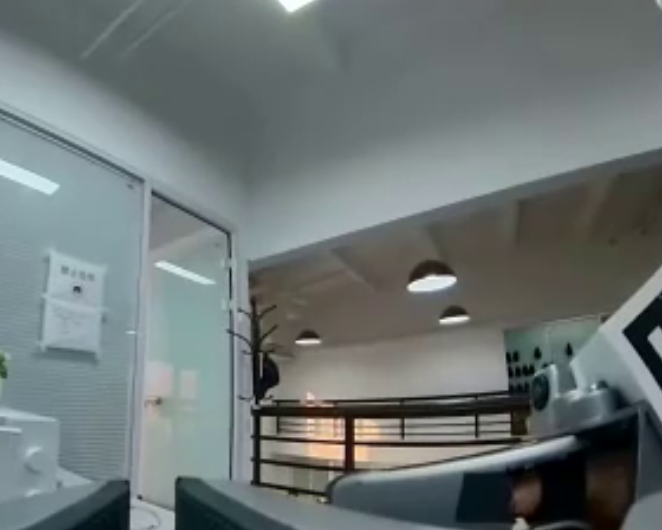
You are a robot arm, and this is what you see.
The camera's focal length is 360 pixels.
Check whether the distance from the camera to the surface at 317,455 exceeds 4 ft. yes
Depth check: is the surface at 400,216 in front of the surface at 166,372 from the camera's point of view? no
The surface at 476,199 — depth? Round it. The surface at 476,199 sits 8 ft from the camera.
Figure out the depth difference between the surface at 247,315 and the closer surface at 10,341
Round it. The surface at 247,315 is farther from the camera than the surface at 10,341 by 5 ft.
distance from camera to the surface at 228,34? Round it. Along the camera's viewing axis, the surface at 228,34 is 8 ft out.
